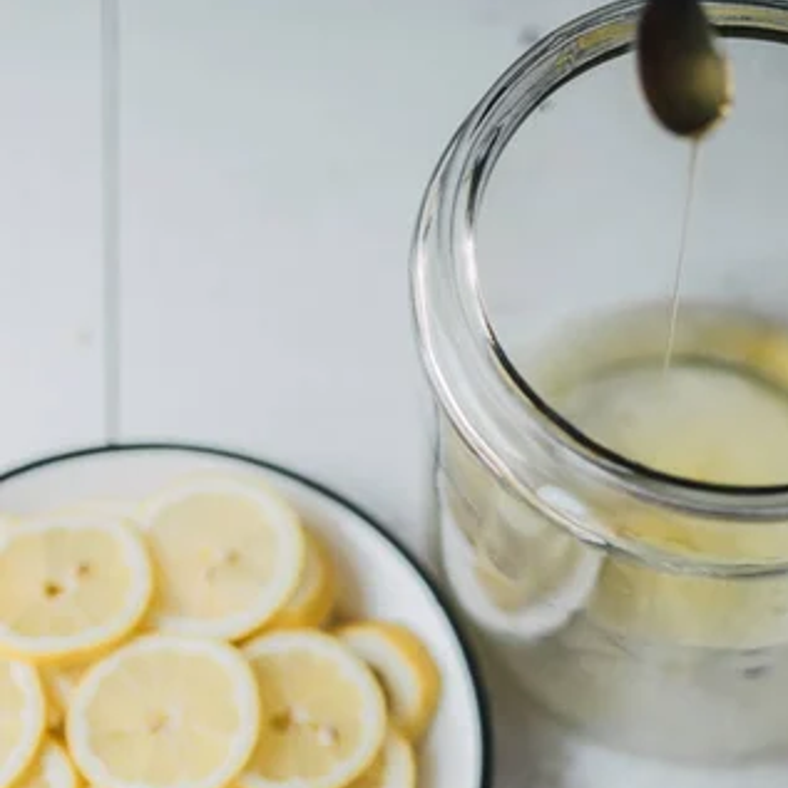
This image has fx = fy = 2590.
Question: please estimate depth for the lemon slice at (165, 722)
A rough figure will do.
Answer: 752 mm.

